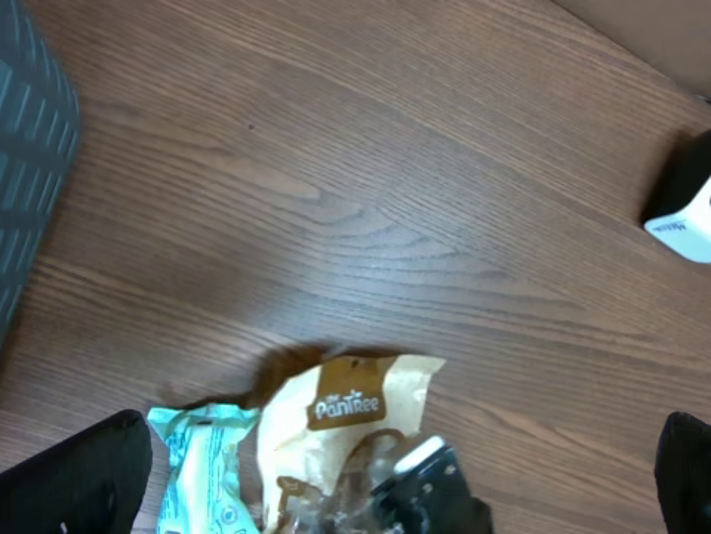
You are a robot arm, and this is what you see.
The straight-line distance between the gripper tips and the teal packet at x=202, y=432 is 0.294 m.
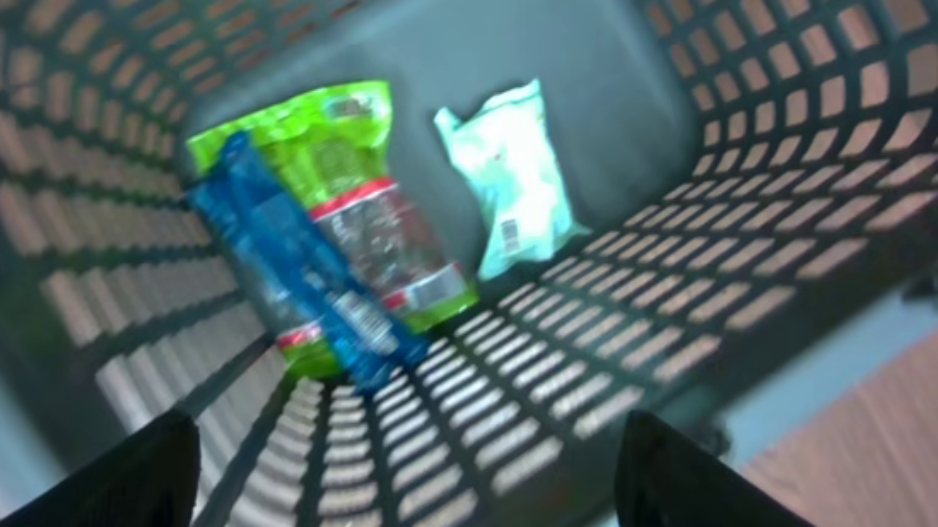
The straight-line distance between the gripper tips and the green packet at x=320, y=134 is 0.310 m.
